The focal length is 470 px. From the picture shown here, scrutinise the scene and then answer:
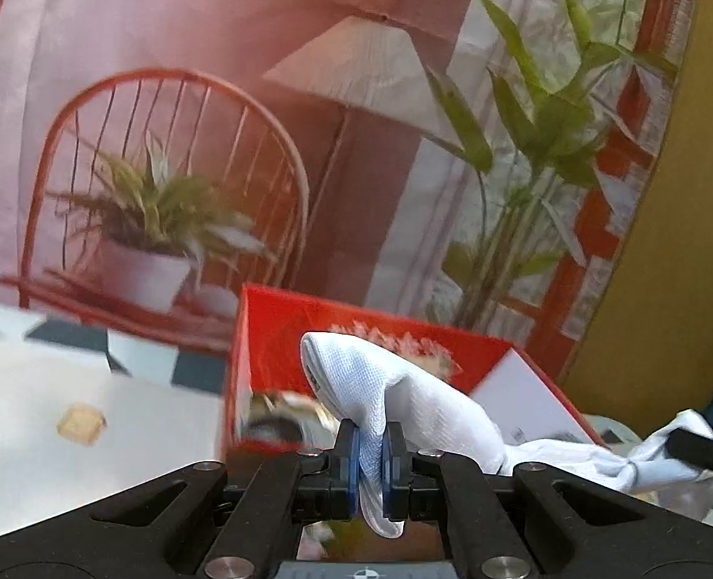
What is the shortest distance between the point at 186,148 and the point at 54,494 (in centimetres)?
43.0

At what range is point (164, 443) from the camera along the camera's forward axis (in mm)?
363

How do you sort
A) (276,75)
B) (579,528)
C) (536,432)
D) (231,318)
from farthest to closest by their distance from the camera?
1. (231,318)
2. (276,75)
3. (536,432)
4. (579,528)

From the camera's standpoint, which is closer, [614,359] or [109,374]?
[109,374]

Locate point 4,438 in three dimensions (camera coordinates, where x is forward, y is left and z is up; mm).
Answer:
(289, 297, -119)

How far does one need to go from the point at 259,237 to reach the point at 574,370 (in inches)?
22.03

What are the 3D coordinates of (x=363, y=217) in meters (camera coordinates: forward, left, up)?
(0.607, -0.009, 0.095)

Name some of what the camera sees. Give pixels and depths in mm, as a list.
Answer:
- white sock (375, 396): 136 mm

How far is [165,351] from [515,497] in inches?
19.28

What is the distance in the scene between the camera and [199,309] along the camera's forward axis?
62.6cm

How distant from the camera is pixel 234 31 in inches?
19.36

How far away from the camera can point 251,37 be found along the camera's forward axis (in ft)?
1.63

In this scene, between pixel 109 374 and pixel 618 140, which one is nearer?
pixel 109 374

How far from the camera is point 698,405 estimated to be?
0.65m

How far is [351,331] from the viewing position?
44.4 cm

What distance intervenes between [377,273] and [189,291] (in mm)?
262

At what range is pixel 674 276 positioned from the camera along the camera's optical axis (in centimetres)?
62.4

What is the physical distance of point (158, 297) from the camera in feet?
2.01
